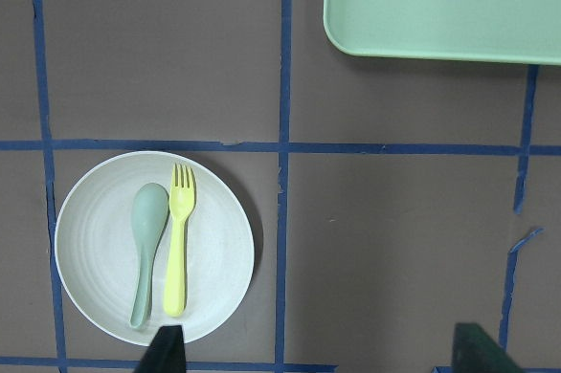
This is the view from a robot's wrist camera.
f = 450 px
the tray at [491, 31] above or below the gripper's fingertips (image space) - Above.
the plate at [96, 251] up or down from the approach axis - Down.
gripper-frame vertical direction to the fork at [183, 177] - Up.
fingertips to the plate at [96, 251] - 37.1 centimeters.
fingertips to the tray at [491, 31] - 39.4 centimeters.
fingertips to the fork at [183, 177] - 31.8 centimeters.
